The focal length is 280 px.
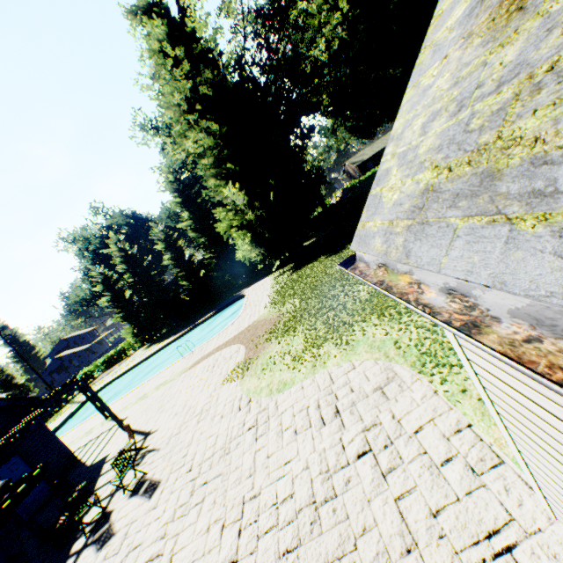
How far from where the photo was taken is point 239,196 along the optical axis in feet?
75.3

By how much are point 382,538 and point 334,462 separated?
147cm

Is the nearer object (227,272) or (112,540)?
(112,540)

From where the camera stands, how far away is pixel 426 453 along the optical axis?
169 inches

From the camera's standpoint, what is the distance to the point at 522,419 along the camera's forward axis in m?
2.23

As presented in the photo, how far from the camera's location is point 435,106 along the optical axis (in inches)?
81.4

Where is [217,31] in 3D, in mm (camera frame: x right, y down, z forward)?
(-3781, -14836, 16688)

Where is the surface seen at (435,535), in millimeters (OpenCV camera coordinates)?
(1853, 3064, 3398)

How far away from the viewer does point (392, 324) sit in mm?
7906

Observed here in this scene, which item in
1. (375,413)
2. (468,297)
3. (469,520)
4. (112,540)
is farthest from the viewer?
(112,540)

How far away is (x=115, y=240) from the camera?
3547cm

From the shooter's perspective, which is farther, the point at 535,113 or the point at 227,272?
the point at 227,272

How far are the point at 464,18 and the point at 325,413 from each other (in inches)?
257

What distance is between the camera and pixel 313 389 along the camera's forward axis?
7406 millimetres

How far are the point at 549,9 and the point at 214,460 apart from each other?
8851 millimetres

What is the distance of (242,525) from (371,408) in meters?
3.18

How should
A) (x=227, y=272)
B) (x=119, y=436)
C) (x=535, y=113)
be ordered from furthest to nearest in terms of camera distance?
(x=227, y=272)
(x=119, y=436)
(x=535, y=113)

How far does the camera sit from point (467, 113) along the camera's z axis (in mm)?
1628

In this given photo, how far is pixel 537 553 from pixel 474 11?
480 centimetres

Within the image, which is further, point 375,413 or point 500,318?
point 375,413

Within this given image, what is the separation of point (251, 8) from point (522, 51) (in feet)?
161

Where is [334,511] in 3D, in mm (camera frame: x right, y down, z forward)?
(820, 3543, 4336)

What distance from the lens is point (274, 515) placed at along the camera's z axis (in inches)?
193
